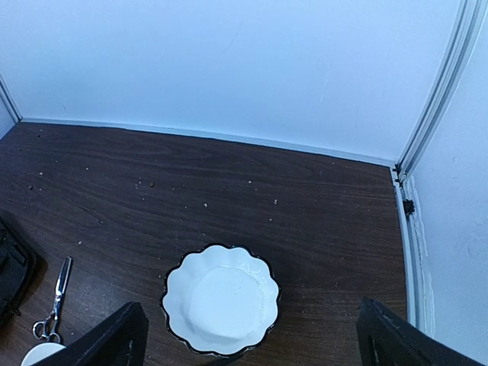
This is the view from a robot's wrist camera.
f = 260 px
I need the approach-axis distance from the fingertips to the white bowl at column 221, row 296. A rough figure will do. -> 16cm
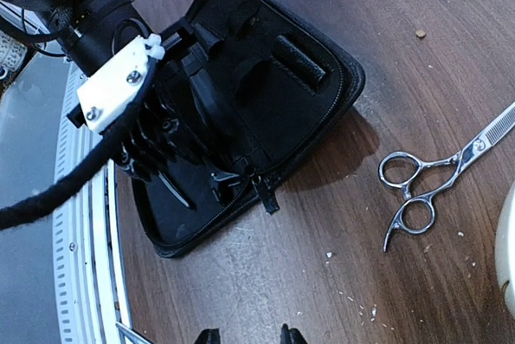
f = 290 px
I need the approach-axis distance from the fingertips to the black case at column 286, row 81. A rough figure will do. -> 16cm
